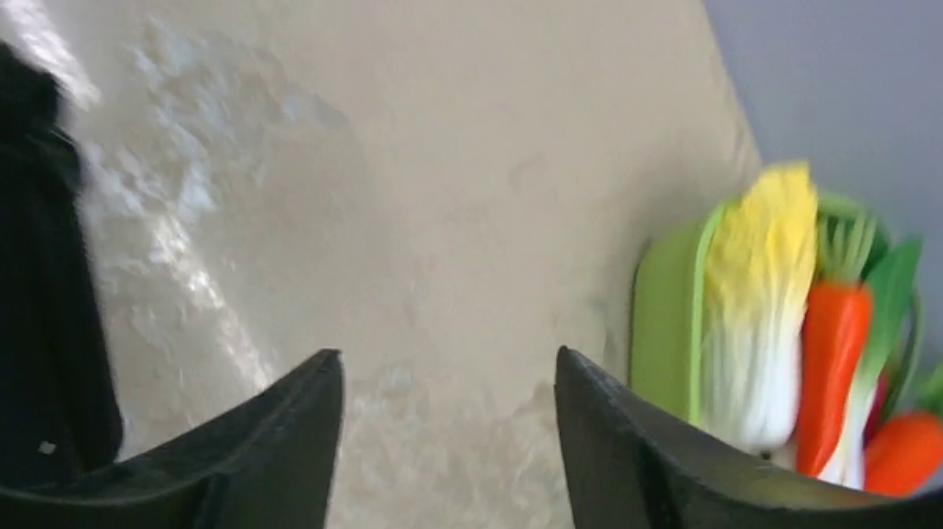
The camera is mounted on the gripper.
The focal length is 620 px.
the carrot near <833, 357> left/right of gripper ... right
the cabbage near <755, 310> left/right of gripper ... right
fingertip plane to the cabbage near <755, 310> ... 183 mm
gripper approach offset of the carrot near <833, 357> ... 154 mm
